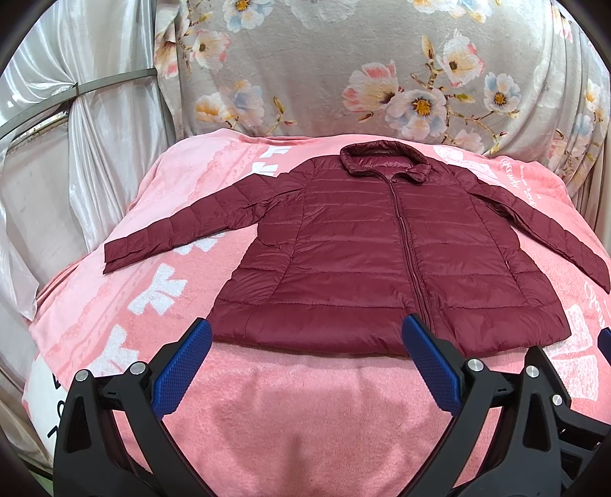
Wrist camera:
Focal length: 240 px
Where in the image do you see a grey floral cloth, and how far from the camera (in centimeters)?
[382, 75], 53.5 centimetres

Find a dark red quilted jacket. Give the pixel, then the depth in centimeters.
[382, 252], 32.6 centimetres

How far off is pixel [492, 291] from whoever took this picture?
23.4 centimetres

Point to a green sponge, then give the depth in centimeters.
I can't spot any green sponge.

